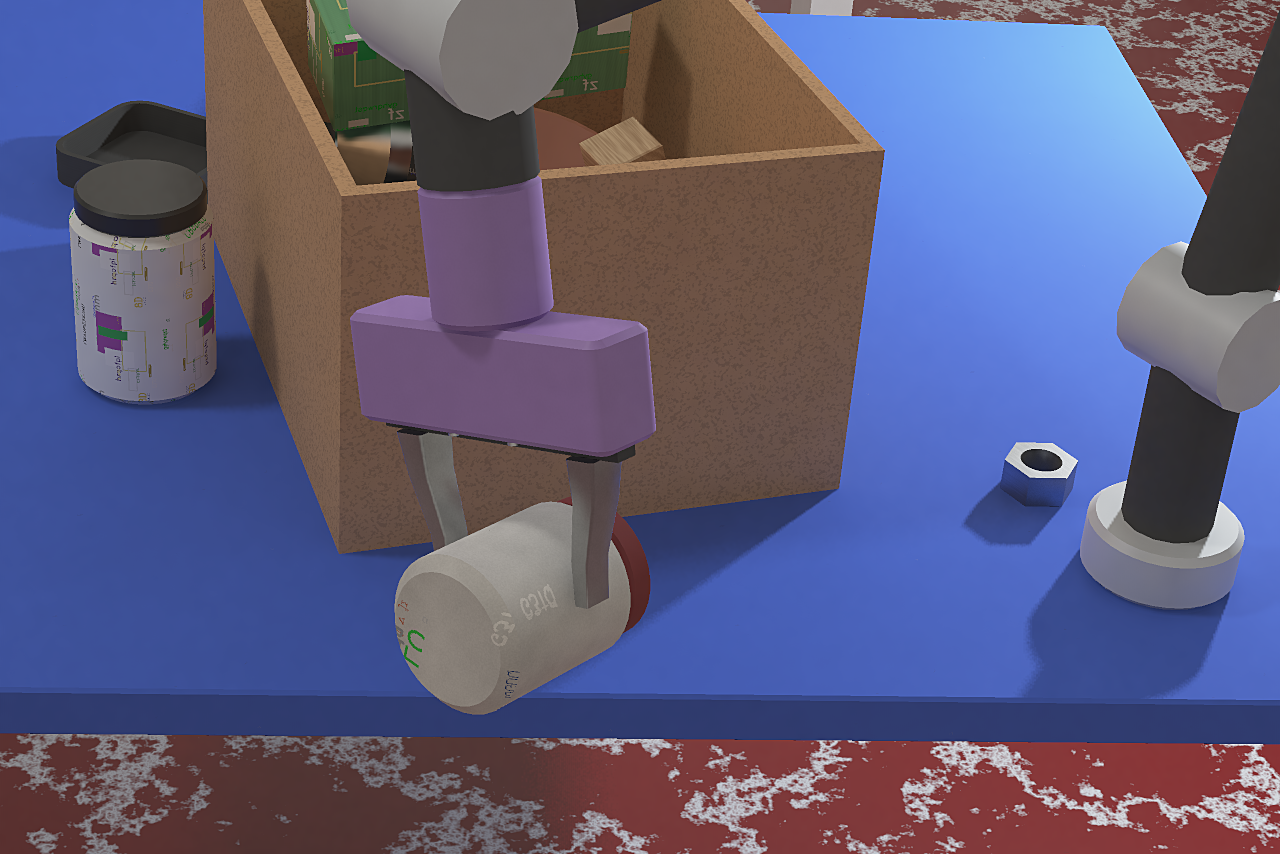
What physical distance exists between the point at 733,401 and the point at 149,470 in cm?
33.8

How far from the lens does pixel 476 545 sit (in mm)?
1041

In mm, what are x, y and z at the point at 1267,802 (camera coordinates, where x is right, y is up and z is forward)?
(586, -351, 2275)

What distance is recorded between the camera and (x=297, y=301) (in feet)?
4.516

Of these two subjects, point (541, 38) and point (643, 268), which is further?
point (643, 268)

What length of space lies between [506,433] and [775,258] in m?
0.349

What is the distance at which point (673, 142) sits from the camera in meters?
1.613

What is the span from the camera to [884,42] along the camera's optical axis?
202.0 cm

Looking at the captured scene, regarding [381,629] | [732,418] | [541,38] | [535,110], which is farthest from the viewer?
[535,110]

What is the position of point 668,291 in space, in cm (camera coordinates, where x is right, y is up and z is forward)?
(1.5, 7.4, 132.3)

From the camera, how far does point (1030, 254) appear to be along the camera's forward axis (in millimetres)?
1711

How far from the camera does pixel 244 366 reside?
4.942ft

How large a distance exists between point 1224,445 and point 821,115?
0.288m

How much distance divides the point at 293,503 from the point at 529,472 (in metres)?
0.139

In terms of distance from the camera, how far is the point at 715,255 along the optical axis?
4.332 feet

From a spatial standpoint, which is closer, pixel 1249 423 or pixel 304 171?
pixel 304 171

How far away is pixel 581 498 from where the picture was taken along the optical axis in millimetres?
1022
